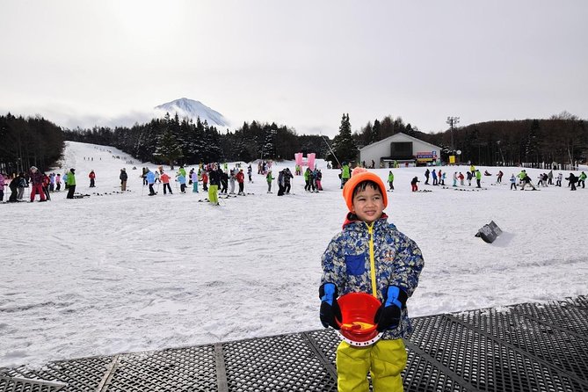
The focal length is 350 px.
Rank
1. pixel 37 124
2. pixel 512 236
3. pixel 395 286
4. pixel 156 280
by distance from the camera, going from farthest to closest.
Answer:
pixel 37 124
pixel 512 236
pixel 156 280
pixel 395 286

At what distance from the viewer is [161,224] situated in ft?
36.1

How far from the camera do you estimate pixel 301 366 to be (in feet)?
10.0

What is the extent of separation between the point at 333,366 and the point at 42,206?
16.6 meters

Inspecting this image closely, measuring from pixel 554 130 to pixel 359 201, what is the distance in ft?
301

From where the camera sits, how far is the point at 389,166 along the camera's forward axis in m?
59.7

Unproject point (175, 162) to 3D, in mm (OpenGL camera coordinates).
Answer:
(-23191, 6614, -69375)

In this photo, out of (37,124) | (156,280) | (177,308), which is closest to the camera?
(177,308)

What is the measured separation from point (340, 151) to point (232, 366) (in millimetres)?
66010

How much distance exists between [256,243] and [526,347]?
6.19m

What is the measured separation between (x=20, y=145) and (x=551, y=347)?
2809 inches

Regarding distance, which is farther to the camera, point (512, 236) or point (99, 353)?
point (512, 236)

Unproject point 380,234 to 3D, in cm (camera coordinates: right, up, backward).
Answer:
(56, -25, -233)

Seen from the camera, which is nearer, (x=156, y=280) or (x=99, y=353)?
(x=99, y=353)

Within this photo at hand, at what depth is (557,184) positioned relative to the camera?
3306 centimetres

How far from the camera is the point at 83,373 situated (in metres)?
2.91

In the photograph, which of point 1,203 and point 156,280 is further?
point 1,203

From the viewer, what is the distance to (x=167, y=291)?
511 cm

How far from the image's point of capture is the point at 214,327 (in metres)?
3.89

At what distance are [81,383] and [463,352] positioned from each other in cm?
320

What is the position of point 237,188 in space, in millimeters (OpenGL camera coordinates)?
(-4341, 577, -27391)

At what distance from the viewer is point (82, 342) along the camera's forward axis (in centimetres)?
351

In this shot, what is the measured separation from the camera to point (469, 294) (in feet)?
16.0
